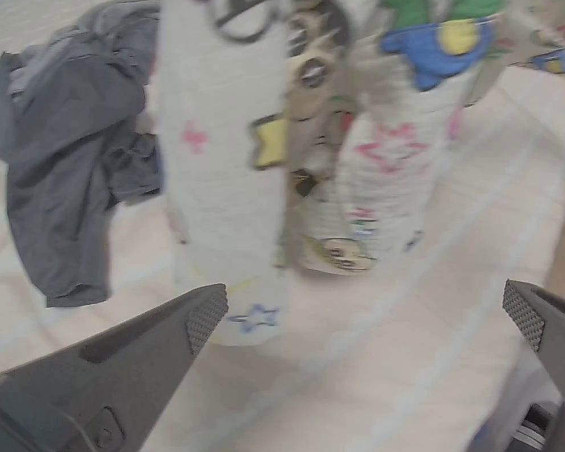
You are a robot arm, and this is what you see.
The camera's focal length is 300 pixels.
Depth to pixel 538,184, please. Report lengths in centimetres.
Roughly 35.8 centimeters.
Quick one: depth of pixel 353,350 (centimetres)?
Roughly 26.0 centimeters.
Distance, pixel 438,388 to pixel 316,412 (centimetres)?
Roughly 10.8 centimeters.
